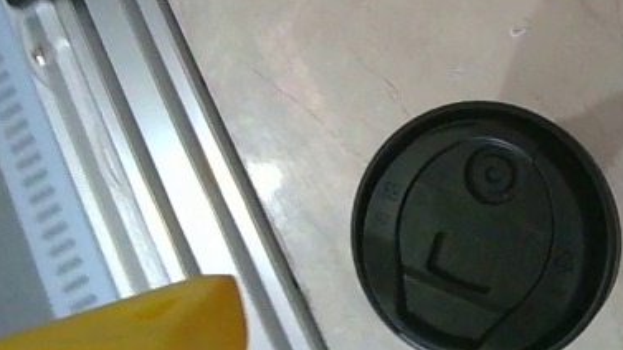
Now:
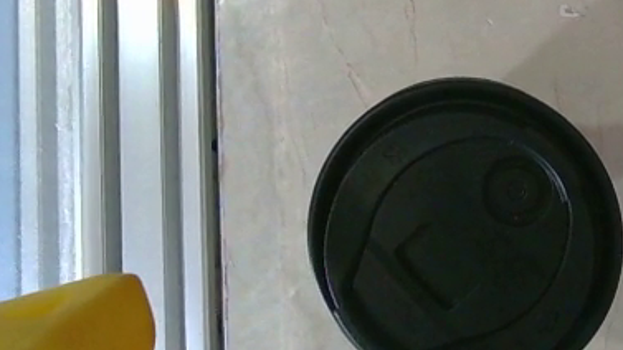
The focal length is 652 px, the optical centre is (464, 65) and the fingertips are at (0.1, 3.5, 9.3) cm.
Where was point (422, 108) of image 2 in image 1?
[402, 149]
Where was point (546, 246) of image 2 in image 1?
[535, 205]
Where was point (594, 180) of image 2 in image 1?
[548, 136]
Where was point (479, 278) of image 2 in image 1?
[498, 255]
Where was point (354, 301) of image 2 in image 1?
[412, 320]
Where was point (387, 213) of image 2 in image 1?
[407, 240]
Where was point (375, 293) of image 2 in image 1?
[429, 308]
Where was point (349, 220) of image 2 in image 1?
[380, 259]
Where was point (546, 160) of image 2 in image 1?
[503, 140]
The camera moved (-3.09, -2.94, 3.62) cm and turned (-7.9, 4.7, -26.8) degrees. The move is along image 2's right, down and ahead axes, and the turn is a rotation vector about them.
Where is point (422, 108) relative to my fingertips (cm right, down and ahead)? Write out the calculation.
Same point in image 1: (402, 149)
Lens distortion: small
With the camera's turn undone = (402, 149) rotated by (7.9, -4.7, 26.8) degrees = (339, 13)
Parallax in y = 13 − 108 = -95 px
Pixels from centre = 13 − 65 = -52 px
Depth = (focal length × move down − pixels from centre × move ahead) / parallax = (652 × (-2.94) − (-52) × 3.62) / (-95) = (-1916.88 − (-188.24)) / (-95) = -1728.64 / (-95) = 18.2 cm
Right of the camera = (x − centre x) × depth / focal length = (422 − 464) × 18.2 / 652 = -1.2 cm
Down from the camera = (y − centre y) × depth / focal length = (108 − 65) × 18.2 / 652 = 1.2 cm
Offset = (right, down, depth) − fingertips = (-1.2, 1.2, 18.2) − (0.1, 3.5, 9.3) = (-1.3, -2.3, 8.9) cm
Would closing now pinch that exact spot? no
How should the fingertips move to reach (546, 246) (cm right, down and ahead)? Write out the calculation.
Same point in image 1: (535, 205)
Lens distortion: small
With the camera's turn undone = (535, 205) rotated by (7.9, -4.7, 26.8) degrees = (434, 120)
Parallax in y = 120 − 246 = -126 px
Pixels from centre = 120 − 65 = 55 px
Depth = (focal length × move down − pixels from centre × move ahead) / parallax = (652 × (-2.94) − 55 × 3.62) / (-126) = (-1916.88 − 199.1) / (-126) = -2115.98 / (-126) = 16.8 cm
Right of the camera = (x − centre x) × depth / focal length = (546 − 464) × 16.8 / 652 = 2.1 cm
Down from the camera = (y − centre y) × depth / focal length = (246 − 65) × 16.8 / 652 = 4.7 cm
Offset = (right, down, depth) − fingertips = (2.1, 4.7, 16.8) − (0.1, 3.5, 9.3) = (2.0, 1.2, 7.5) cm
Would closing now pinch that exact spot? no
